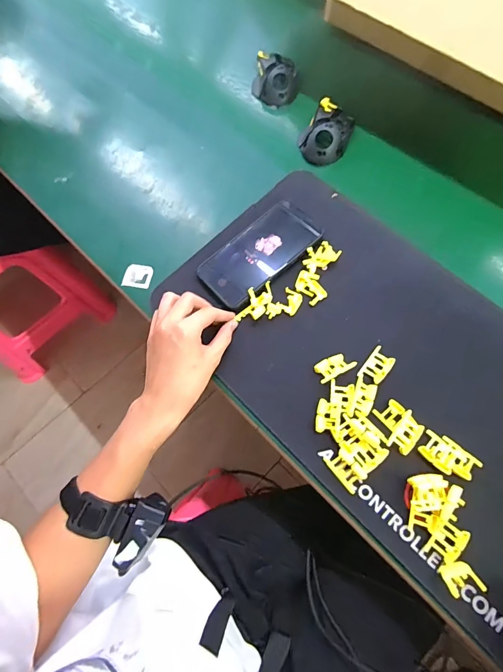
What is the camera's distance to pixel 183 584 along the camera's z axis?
16.49 inches

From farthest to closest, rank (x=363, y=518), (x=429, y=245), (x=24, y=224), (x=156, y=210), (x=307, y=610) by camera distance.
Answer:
(x=24, y=224), (x=429, y=245), (x=156, y=210), (x=307, y=610), (x=363, y=518)

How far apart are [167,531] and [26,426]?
0.957m

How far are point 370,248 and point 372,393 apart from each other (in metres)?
0.190

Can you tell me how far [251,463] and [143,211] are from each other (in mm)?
779

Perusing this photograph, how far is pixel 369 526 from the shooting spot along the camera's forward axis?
36.1 centimetres

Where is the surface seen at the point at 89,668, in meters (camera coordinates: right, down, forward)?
(-0.103, 0.211, 0.225)

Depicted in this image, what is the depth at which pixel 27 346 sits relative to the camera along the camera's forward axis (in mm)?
1091

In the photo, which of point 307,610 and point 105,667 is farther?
point 307,610

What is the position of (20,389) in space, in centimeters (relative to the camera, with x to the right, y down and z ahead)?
(-79.4, 18.5, 121.4)

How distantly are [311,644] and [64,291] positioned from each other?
102.9cm

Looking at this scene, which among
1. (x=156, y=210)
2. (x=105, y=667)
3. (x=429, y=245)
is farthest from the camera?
(x=429, y=245)

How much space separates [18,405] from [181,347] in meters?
1.123

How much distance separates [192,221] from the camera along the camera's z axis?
512mm

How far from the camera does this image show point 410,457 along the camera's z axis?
0.374m

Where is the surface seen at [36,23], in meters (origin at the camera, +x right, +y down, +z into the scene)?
(-0.454, -0.659, 0.745)

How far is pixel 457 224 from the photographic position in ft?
1.989

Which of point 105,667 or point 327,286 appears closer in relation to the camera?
point 105,667

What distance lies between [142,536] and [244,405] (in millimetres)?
164

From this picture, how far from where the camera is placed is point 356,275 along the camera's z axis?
1.485 feet

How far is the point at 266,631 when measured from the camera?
41.1 cm

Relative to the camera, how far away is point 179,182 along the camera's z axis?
0.530 meters

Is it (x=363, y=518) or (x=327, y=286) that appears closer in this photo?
(x=363, y=518)
